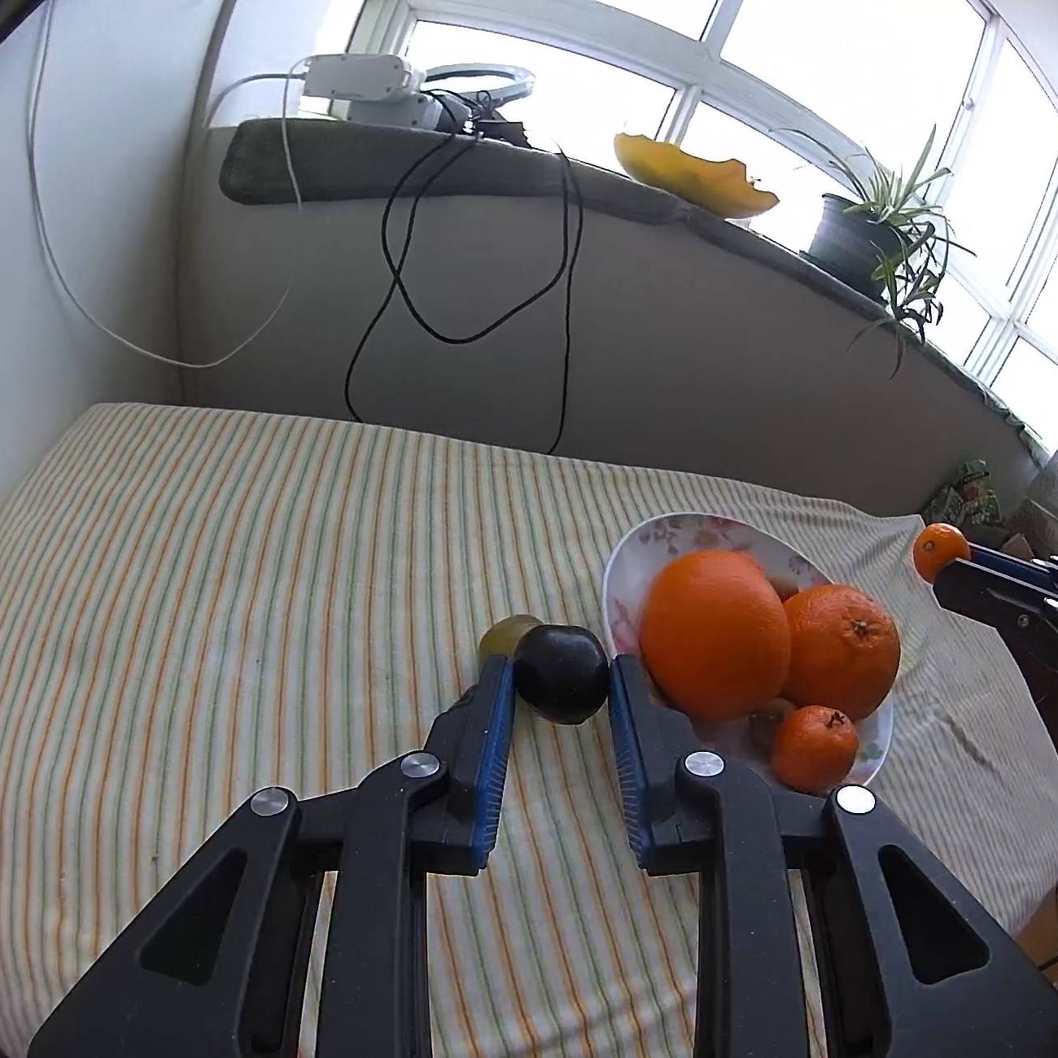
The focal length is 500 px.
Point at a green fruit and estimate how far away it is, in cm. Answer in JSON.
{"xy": [496, 637], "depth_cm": 19.4}
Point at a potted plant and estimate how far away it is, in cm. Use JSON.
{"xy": [885, 244], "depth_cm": 40.7}
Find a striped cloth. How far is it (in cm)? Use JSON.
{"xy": [207, 608], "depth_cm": 17.8}
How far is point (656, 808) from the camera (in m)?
0.07
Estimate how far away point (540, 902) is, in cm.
13.9
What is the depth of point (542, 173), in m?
0.34
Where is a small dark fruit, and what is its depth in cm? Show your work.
Location: (560, 662)
Edge pixels: (560, 625), (560, 723)
Size in the image = 723 - 625 = 98 px
True size ~ 2.4 cm
Depth = focal length * true size / size in the image = 500 * 2.4 / 98 = 12.2 cm
